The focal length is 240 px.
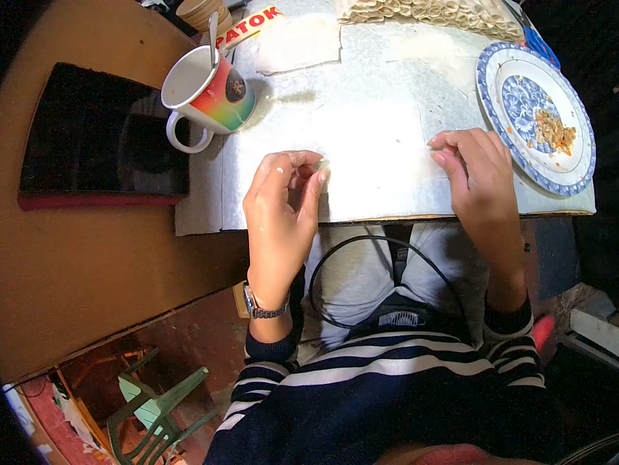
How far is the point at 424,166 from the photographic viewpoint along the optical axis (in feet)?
0.728

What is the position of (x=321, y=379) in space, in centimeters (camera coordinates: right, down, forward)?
(1.0, 16.5, 23.0)

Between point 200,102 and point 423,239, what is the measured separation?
0.402 metres

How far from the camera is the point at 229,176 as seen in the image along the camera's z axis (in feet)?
0.906

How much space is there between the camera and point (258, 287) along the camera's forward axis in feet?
0.707

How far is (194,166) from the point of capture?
0.950 feet

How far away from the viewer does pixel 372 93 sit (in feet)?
0.761

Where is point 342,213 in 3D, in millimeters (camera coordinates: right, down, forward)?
(34, -20, 242)

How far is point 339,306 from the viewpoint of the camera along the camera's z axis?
0.388 metres

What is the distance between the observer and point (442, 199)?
21.8 centimetres

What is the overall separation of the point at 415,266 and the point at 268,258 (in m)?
0.316

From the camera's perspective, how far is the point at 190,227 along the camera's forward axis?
0.956 ft

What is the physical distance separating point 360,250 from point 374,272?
5.8cm

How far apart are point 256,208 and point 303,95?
162mm

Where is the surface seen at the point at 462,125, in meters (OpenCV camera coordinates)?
(0.170, -0.123, 0.208)

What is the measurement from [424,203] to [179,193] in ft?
1.014

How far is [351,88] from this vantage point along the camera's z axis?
23.8cm

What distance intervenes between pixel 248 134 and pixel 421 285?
371mm

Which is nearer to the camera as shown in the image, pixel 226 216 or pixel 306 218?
pixel 306 218
